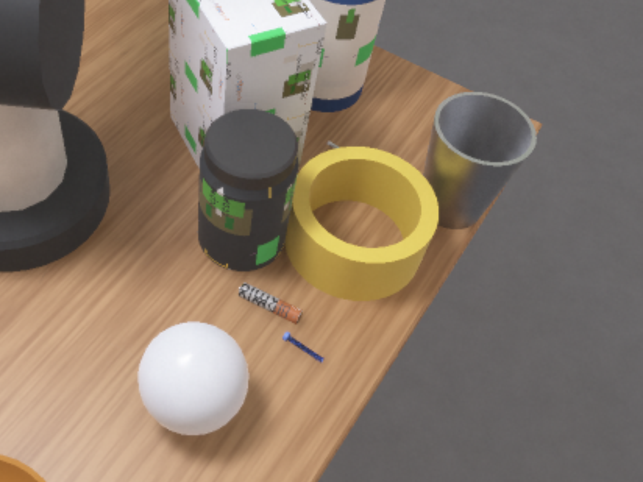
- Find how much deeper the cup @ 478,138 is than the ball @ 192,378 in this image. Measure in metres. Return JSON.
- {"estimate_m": 0.156}
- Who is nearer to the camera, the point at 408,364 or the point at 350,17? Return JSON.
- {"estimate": "point at 350,17"}
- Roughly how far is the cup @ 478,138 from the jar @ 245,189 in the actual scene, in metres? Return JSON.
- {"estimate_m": 0.201}
